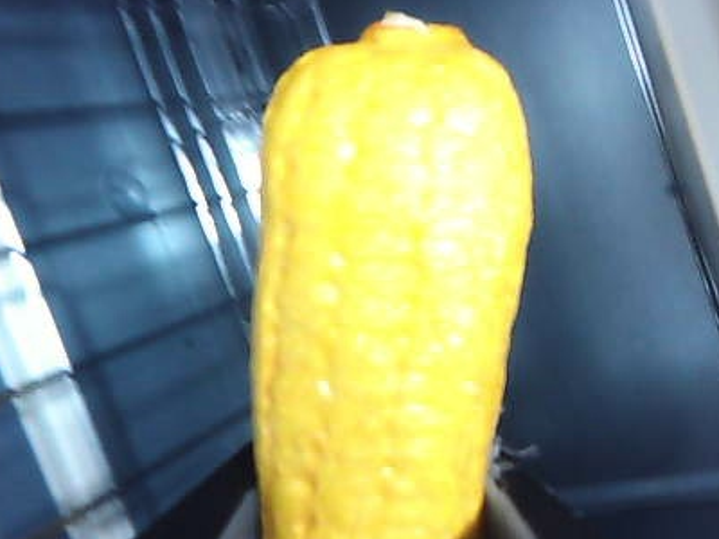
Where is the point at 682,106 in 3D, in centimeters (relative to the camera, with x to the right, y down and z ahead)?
(4.6, -2.3, 11.6)

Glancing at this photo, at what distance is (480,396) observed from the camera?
101 millimetres

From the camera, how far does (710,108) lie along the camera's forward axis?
11.3 centimetres

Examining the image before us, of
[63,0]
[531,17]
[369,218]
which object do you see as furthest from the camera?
[531,17]

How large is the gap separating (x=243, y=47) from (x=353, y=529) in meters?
0.217

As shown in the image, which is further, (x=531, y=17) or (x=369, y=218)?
(x=531, y=17)

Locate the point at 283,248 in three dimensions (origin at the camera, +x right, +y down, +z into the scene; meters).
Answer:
(-0.009, -0.002, 0.097)

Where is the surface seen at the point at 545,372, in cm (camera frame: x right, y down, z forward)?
(7.5, 4.2, 32.5)

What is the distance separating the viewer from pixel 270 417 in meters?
0.101

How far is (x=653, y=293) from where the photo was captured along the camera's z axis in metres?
0.302

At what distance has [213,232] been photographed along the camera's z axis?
0.888 feet

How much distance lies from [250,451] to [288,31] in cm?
20.4

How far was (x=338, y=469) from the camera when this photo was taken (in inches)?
3.83

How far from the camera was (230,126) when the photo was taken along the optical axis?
27.6cm

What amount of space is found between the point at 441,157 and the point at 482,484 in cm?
4.6

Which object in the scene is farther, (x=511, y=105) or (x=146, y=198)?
(x=146, y=198)

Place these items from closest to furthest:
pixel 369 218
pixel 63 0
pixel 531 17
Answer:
pixel 369 218 → pixel 63 0 → pixel 531 17

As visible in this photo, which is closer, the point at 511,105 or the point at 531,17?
the point at 511,105

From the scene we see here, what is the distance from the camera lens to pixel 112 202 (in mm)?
241

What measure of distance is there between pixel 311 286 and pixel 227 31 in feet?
0.672

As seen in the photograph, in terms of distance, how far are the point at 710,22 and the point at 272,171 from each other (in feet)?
0.201

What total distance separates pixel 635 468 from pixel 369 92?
26.9cm

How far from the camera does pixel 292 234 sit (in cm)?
9.6
